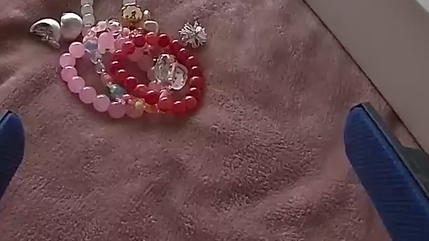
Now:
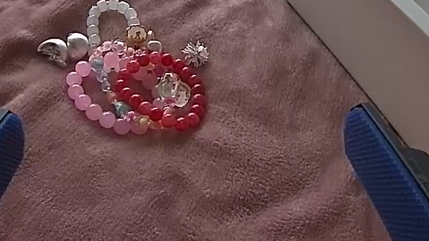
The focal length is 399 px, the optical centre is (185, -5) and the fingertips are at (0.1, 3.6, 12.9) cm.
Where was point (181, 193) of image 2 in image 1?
[178, 180]
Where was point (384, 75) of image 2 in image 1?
[388, 59]
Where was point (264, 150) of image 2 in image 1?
[264, 135]
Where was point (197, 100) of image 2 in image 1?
[194, 82]
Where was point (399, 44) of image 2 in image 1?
[407, 30]
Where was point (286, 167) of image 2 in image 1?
[286, 153]
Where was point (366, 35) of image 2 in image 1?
[372, 18]
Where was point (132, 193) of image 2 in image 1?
[127, 180]
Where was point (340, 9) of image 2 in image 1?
out of view
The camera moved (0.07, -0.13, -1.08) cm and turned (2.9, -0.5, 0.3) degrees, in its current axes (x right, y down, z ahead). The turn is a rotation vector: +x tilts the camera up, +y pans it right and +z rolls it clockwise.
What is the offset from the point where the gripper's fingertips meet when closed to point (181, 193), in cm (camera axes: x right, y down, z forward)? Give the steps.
Same point in image 1: (178, 180)
Lens distortion: too large to triangulate
Depth by eye ~ 22.2 cm
Right of the camera ~ -0.3 cm
Down from the camera ~ 12.1 cm
Offset = (right, down, depth) - fingertips = (-0.3, 12.1, 22.2) - (0.1, 3.6, 12.9) = (-0.4, 8.5, 9.3) cm
Between the fingers? no
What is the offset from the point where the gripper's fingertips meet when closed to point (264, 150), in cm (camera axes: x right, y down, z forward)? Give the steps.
Same point in image 1: (264, 135)
Lens distortion: too large to triangulate
Depth by eye ~ 24.5 cm
Right of the camera ~ 5.2 cm
Down from the camera ~ 10.2 cm
Offset = (right, down, depth) - fingertips = (5.2, 10.2, 24.5) - (0.1, 3.6, 12.9) = (5.1, 6.6, 11.6) cm
Between the fingers? no
